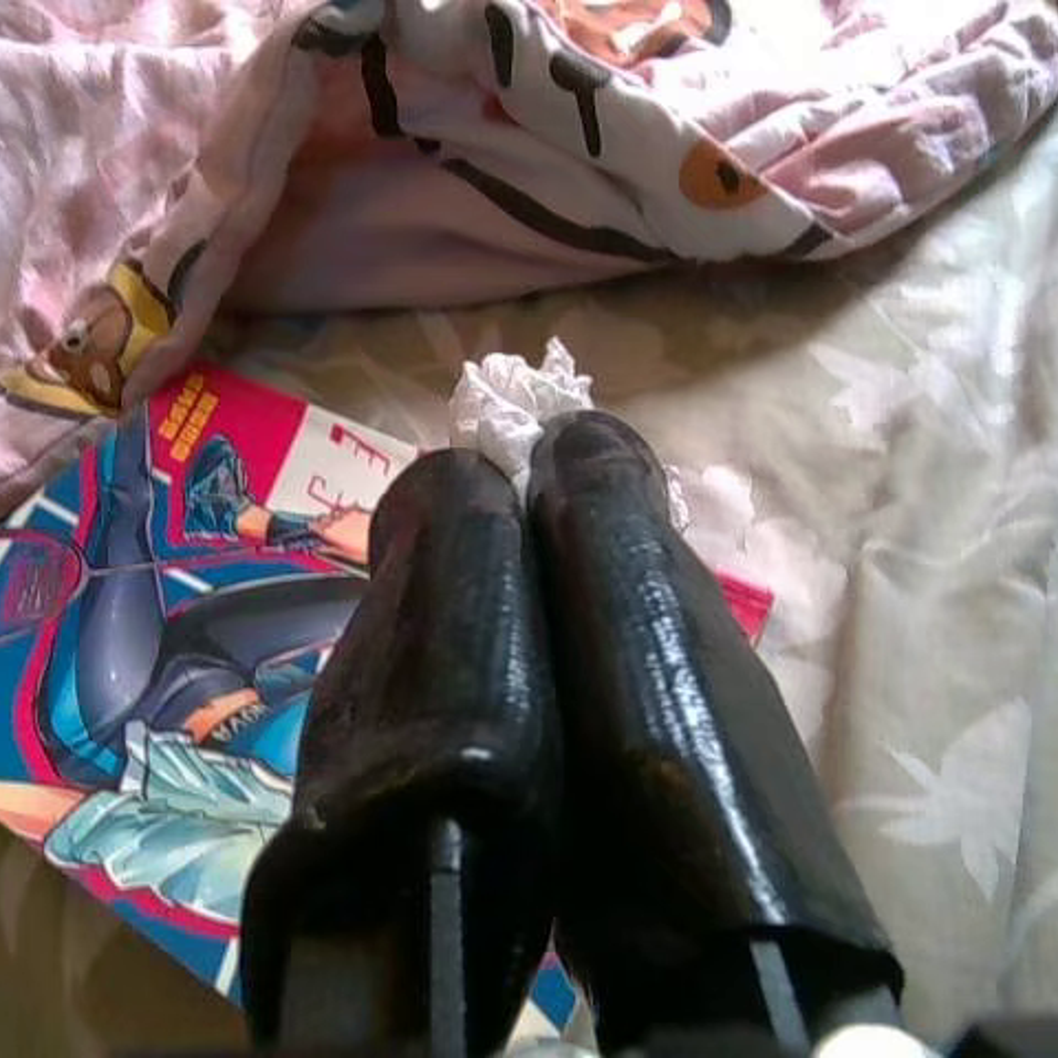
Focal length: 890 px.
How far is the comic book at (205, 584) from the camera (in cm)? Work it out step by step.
Real size ≈ 14.5 cm
Edges: (15, 830), (335, 417)
Size in the image = √((335 - 15)² + (830 - 417)²) = 522 px
Depth = focal length × real size / size in the image = 890 × 14.5 / 522 = 24.7 cm
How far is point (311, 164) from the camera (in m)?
0.311
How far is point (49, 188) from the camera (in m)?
0.322
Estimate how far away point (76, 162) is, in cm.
32.5
